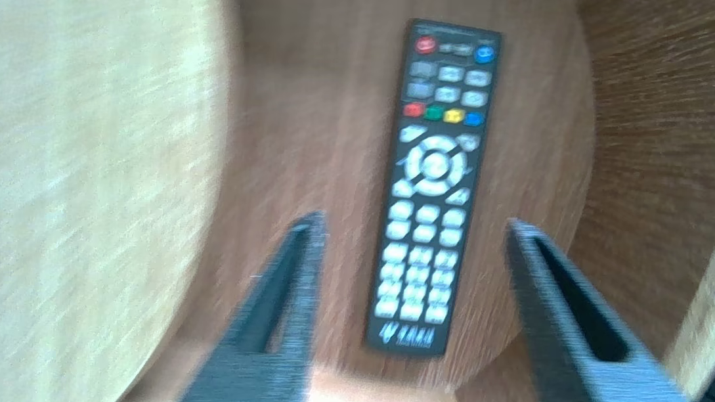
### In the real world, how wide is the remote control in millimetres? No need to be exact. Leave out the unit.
46

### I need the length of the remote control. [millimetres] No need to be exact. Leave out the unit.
184

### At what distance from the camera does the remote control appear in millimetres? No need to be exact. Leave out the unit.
219

